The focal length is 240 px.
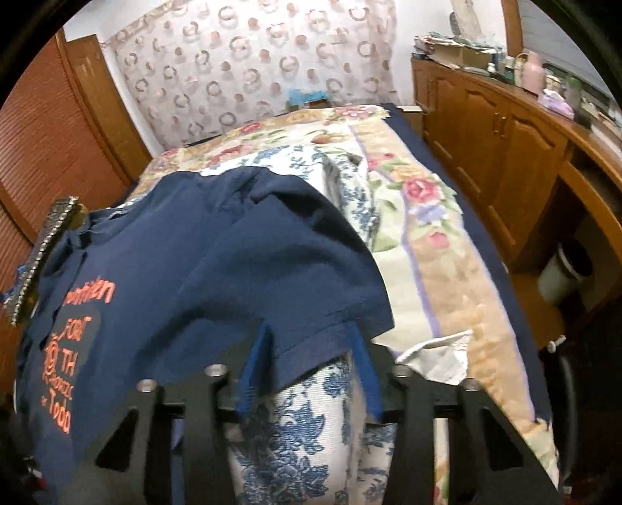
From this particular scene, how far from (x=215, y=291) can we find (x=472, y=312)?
16.20 inches

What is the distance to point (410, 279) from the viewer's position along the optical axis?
16.26 inches

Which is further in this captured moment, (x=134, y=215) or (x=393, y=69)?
(x=393, y=69)

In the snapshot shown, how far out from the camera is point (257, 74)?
4.461 ft

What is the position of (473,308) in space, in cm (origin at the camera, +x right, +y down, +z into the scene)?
(29.2, 7.8, 35.1)

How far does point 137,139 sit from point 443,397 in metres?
2.525

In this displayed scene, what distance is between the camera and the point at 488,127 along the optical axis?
29.18 inches

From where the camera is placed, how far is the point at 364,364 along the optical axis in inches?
3.23

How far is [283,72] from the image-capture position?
136.7cm

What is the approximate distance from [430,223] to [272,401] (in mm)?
508

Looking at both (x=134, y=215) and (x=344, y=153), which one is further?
(x=344, y=153)

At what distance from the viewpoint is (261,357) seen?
0.087 m

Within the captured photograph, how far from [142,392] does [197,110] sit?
217.6 cm

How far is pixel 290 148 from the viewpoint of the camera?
0.812 feet

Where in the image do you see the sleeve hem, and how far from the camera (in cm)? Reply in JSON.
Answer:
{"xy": [311, 345], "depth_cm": 10.4}

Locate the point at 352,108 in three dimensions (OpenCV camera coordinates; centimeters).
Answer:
(21.6, -79.6, 102.7)

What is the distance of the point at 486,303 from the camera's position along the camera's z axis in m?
0.348

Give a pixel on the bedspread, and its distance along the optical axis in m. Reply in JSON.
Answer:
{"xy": [423, 217], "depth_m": 0.500}

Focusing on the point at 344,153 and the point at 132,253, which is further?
the point at 344,153
